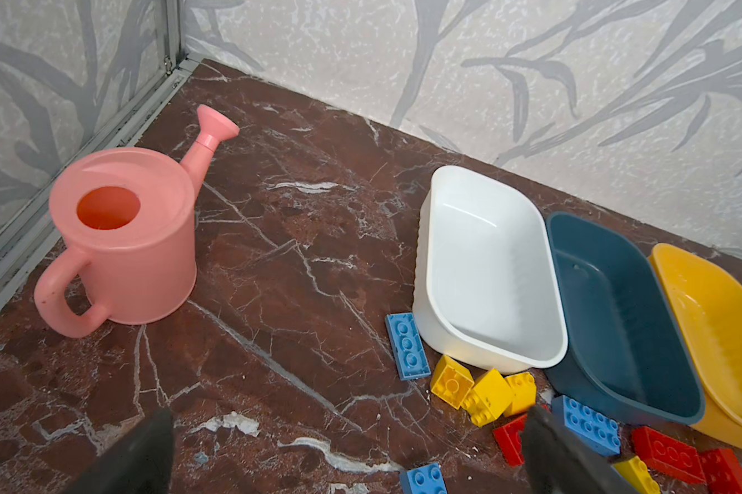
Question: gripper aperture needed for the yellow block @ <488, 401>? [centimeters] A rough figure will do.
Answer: I'd say 5 centimeters.

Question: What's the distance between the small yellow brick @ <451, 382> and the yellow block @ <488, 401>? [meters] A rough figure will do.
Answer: I'd say 0.04 meters.

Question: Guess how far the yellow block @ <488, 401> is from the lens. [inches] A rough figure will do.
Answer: The camera is 14 inches from the yellow block @ <488, 401>.

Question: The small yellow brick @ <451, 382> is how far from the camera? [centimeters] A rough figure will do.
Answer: I'd say 38 centimeters.

